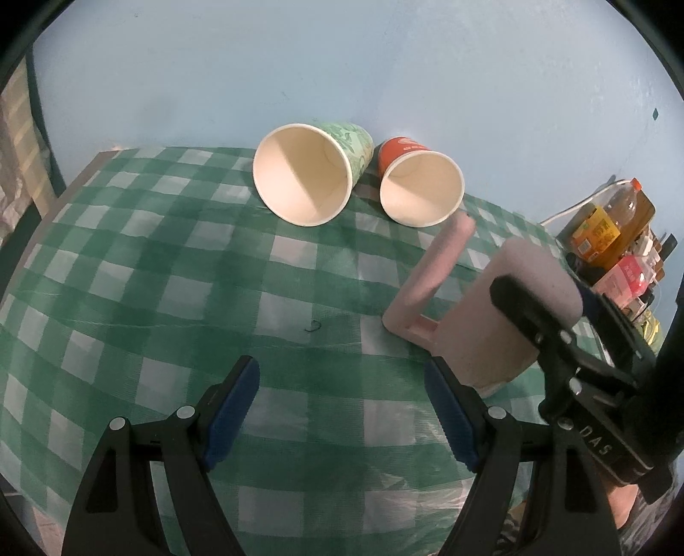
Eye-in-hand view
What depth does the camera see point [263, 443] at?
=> 0.120 metres
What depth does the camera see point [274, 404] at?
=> 0.135 metres
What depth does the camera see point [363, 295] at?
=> 0.198 metres
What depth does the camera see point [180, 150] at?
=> 0.244 metres
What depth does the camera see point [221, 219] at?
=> 0.200 metres
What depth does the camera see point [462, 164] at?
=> 0.327 metres
